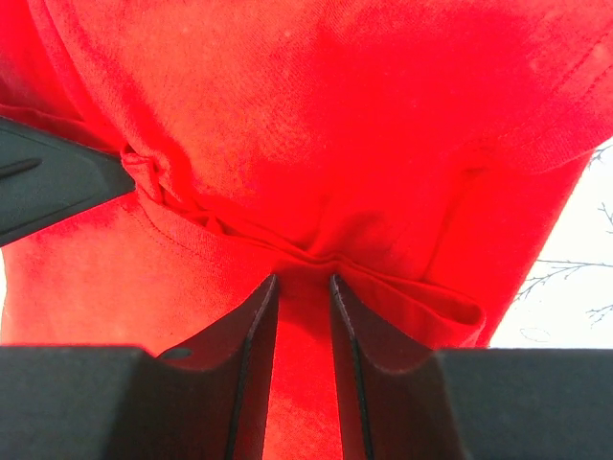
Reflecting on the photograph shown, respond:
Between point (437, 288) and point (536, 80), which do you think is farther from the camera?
point (437, 288)

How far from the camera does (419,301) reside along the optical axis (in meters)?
0.136

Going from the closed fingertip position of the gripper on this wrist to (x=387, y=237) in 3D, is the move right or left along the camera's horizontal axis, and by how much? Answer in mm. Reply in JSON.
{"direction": "right", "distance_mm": 30}

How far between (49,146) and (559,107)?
176mm

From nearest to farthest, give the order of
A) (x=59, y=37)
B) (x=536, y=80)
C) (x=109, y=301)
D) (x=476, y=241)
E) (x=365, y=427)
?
(x=365, y=427), (x=536, y=80), (x=476, y=241), (x=59, y=37), (x=109, y=301)

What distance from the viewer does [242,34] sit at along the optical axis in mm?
127

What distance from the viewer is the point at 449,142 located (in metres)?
0.117

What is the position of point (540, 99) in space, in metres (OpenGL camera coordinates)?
(0.066, 0.038, -0.105)

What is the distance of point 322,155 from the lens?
0.130 metres

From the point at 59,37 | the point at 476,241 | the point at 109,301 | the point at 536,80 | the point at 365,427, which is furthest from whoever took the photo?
the point at 109,301

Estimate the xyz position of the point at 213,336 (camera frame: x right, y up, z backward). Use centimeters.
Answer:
(-2.1, -2.3, -8.5)

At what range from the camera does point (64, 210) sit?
14.9 centimetres

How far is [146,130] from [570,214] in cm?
15.6

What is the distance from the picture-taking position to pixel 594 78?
100 mm

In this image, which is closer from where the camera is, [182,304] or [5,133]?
[5,133]

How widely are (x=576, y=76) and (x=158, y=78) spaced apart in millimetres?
137

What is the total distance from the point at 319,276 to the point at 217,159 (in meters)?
0.060

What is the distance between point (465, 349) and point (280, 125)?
4.37 inches

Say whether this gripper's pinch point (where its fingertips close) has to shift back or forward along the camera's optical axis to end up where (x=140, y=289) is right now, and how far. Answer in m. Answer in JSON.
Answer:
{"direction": "forward", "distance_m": 0.036}

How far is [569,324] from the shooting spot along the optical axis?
131mm

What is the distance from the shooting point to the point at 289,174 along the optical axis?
13.6 cm

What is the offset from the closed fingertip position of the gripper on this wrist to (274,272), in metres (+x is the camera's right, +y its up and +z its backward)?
(-0.012, 0.004, -0.002)

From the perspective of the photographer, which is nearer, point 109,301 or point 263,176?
point 263,176

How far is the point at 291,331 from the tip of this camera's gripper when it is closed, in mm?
24

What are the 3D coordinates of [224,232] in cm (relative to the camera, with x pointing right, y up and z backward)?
(-3.4, 0.1, -15.6)

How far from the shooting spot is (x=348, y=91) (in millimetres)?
121

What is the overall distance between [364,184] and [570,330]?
0.089 meters
